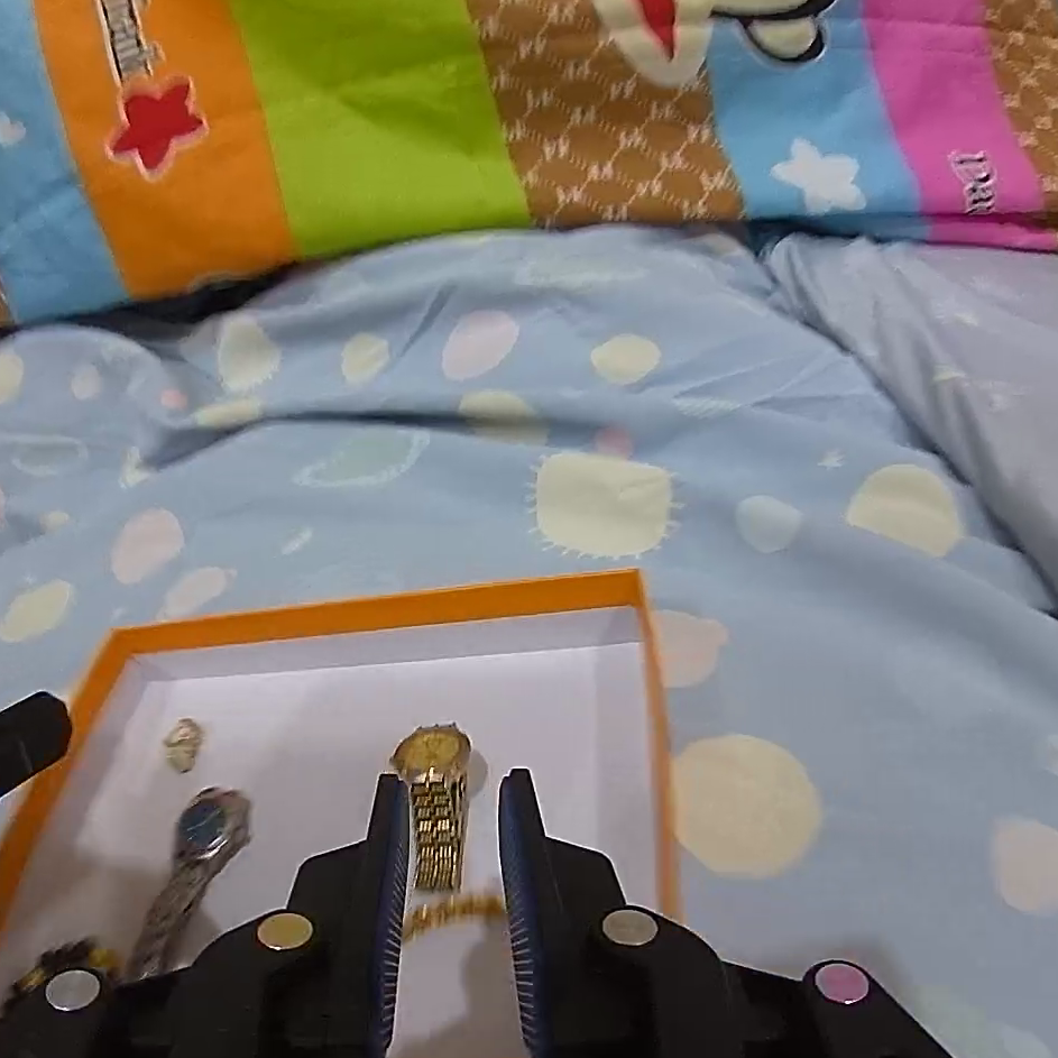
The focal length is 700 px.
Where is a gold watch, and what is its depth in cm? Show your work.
Location: (432, 761)
Endpoints: (431, 727), (431, 891)
Size in pixels = 891 − 727 = 164 px
Real size ≈ 4.8 cm
Distance from the camera = focal length × real size ÷ size in pixels = 700 × 4.8 ÷ 164 = 20.5 cm
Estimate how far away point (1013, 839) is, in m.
0.136
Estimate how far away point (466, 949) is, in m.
0.166
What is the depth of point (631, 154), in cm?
36.5
